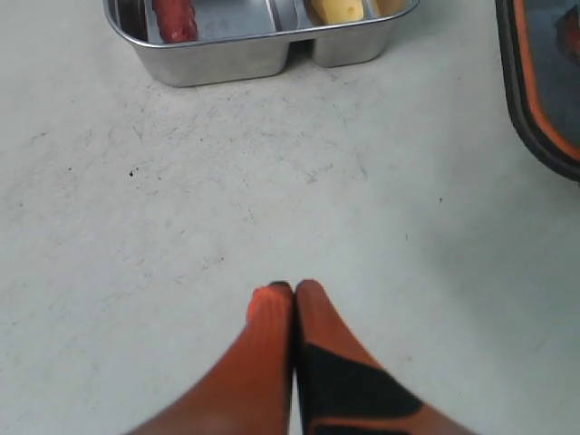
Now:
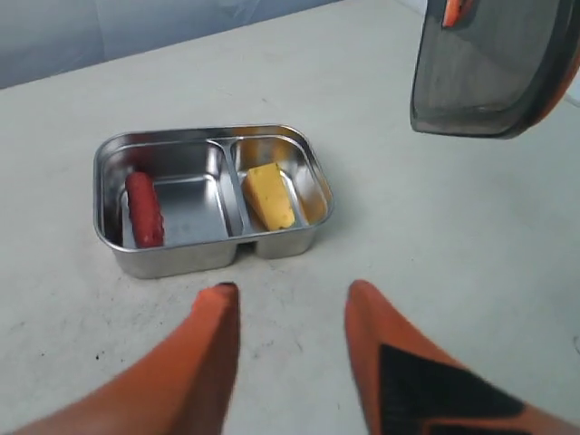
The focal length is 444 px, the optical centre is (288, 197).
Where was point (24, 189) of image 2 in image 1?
out of view
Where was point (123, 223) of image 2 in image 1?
[147, 19]
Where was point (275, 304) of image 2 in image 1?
[336, 122]
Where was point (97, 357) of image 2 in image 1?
[131, 174]
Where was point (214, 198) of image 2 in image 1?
out of view
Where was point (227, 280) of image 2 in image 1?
[277, 92]
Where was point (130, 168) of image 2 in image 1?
out of view
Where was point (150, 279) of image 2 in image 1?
[185, 88]
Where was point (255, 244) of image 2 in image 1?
[312, 44]
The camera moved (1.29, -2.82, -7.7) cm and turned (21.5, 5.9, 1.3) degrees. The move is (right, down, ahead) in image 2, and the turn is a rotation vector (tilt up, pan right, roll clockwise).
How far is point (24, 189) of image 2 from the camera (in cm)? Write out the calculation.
Match in image 1: out of view, so can't triangulate
Estimated depth ≈ 46.2 cm
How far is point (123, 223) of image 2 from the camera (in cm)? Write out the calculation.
Match in image 1: (147, 19)
Lens distortion: small
With the camera's turn undone = (147, 19) rotated by (-21.5, -5.9, -1.3) degrees = (105, 195)
Shift in y = 195 − 223 = -28 px
Pixels from centre = 195 − 197 = -2 px
Depth = (focal length × move down − pixels from centre × move ahead) ÷ shift = (444 × (-2.82) − (-2) × (-7.7)) ÷ (-28) = (-1252.08 − 15.4) ÷ (-28) = -1267.48 ÷ (-28) = 45.3 cm
